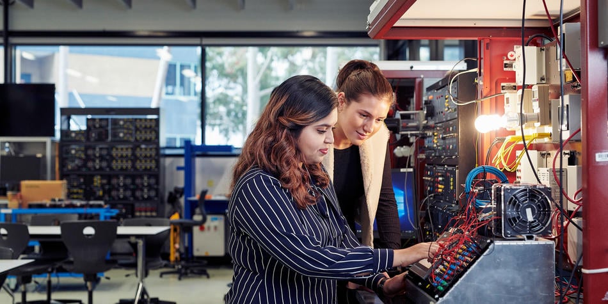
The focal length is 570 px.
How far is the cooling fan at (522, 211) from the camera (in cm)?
136.2
